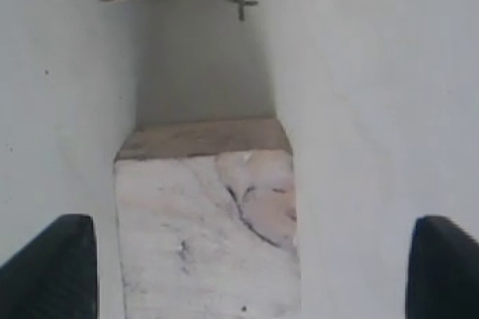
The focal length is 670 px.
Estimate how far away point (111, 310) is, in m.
0.19
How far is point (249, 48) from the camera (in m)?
0.18
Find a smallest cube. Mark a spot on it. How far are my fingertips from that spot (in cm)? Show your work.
Where the fingertips would meet: pixel (248, 258), depth ≈ 12.0 cm
Smallest cube: pixel (205, 189), depth ≈ 14.6 cm
Ahead = object depth - fingertip depth = 14.6 - 12.0 = 2.6 cm
Right of the fingertips ≈ -0.9 cm
Down from the fingertips ≈ -0.8 cm
Straight-line distance = √(ahead² + right² + down²) = √(2.6² + (-0.9)² + (-0.8)²) = 2.9 cm
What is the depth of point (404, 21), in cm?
18.3
